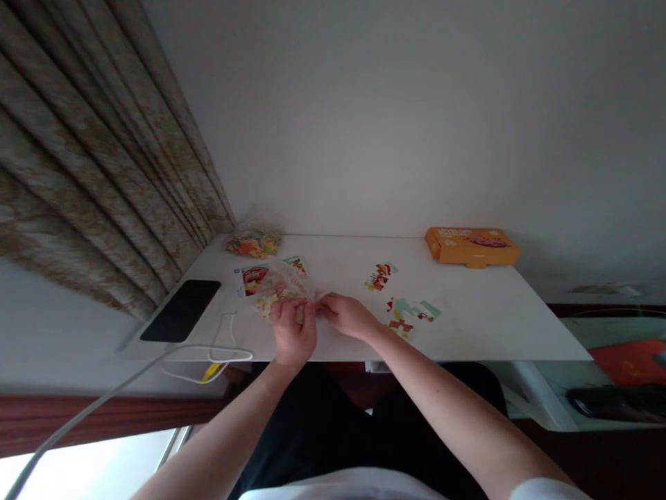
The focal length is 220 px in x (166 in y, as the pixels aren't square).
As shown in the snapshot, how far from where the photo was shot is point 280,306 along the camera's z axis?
36.6 cm

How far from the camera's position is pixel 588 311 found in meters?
1.124

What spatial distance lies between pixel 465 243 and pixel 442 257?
86 mm

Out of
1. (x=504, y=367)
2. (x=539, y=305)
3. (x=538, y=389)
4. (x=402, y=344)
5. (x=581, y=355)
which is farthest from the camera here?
(x=504, y=367)

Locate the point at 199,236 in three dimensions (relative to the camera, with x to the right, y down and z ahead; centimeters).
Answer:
(-36.2, -4.7, 61.0)

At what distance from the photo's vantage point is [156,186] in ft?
1.490

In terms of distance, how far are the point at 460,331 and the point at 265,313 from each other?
0.409 meters

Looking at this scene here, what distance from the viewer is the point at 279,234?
0.670 m

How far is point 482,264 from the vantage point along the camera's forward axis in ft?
1.940

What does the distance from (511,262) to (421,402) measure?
54.6 cm

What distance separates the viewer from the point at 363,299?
513 millimetres

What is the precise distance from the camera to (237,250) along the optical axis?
631mm

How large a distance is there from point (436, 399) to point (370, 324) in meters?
0.149

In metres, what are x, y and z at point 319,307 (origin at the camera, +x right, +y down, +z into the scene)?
(-0.026, 0.150, 0.425)

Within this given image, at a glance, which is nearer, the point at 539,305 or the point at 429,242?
the point at 539,305

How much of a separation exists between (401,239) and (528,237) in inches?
20.57

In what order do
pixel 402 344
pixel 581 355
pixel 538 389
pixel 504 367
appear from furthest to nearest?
pixel 504 367 > pixel 538 389 > pixel 581 355 > pixel 402 344

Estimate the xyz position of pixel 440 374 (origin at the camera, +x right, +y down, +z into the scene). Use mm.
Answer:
(155, 237, 301)

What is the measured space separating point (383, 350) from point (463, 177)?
0.687m

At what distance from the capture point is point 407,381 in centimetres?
31.1

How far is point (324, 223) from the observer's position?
65.9 cm

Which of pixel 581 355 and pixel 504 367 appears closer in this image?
pixel 581 355
